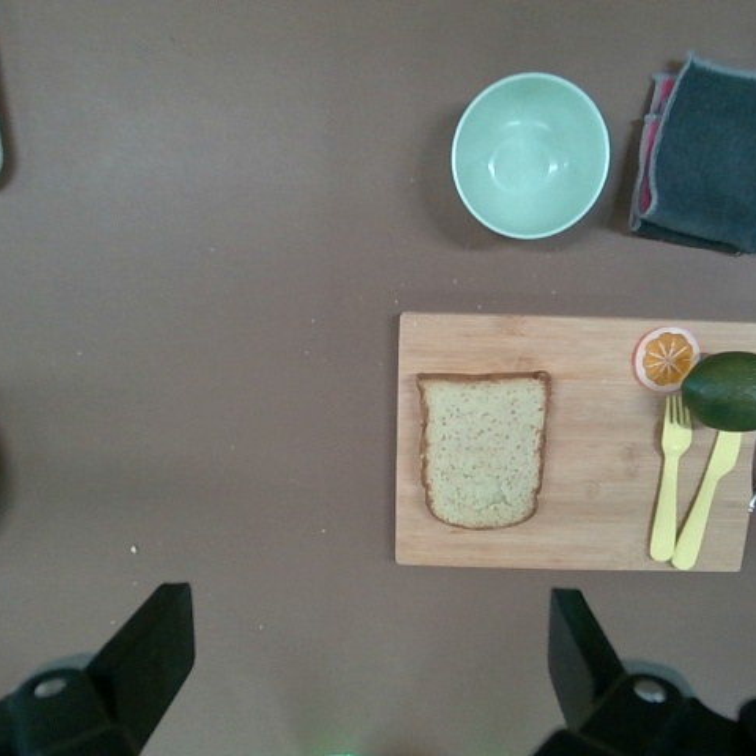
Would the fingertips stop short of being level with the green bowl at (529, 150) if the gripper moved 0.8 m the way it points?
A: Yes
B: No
B
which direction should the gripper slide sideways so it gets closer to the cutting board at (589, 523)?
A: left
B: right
B
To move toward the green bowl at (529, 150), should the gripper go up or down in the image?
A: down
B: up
B
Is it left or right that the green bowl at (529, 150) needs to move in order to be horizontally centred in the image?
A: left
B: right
A
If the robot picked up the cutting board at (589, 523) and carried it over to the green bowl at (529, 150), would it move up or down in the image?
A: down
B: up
B
